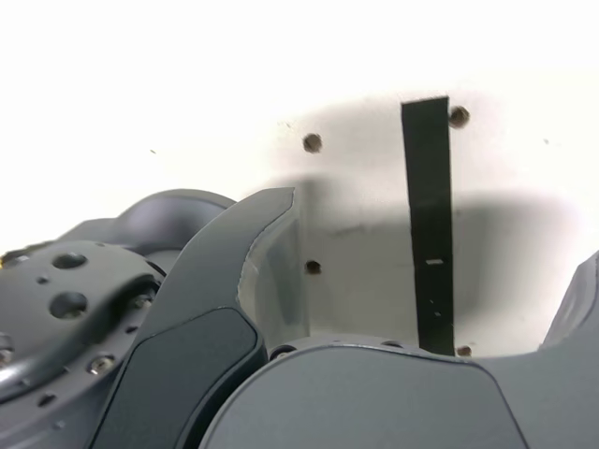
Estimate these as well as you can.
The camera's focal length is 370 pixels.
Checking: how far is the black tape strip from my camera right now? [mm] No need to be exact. 159
